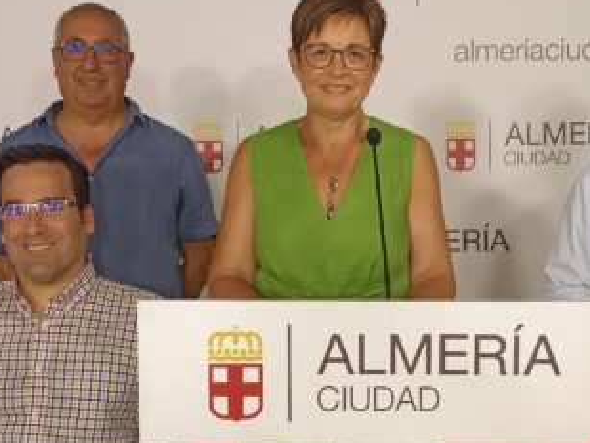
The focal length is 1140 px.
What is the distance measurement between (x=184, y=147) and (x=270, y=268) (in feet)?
3.42

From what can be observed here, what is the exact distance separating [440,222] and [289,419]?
2.43 feet

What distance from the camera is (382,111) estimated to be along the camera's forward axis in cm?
376

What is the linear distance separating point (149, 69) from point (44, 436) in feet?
5.83

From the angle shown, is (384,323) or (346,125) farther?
(346,125)

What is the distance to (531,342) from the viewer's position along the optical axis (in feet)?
4.88

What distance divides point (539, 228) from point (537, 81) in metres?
0.49

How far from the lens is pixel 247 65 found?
3.77 meters

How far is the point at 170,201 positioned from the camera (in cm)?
304

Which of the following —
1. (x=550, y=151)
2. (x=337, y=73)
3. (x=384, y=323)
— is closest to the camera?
(x=384, y=323)

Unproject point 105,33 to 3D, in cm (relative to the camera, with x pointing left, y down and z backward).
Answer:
(49, -49, -302)

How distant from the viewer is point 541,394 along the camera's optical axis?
149 cm

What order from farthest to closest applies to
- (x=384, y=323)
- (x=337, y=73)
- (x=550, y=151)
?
(x=550, y=151) > (x=337, y=73) > (x=384, y=323)

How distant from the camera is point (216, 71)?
3.78 metres

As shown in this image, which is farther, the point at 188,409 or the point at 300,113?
the point at 300,113

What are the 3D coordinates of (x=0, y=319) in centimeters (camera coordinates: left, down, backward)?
(59, 20, -235)

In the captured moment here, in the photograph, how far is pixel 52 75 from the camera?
3.84 meters

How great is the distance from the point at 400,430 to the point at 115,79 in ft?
5.77

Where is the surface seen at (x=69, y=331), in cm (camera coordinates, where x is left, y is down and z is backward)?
(45, 22, -232)

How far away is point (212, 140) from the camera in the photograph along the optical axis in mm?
3797

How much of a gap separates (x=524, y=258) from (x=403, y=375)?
7.62ft

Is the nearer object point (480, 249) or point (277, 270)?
point (277, 270)

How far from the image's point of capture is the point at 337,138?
215 cm
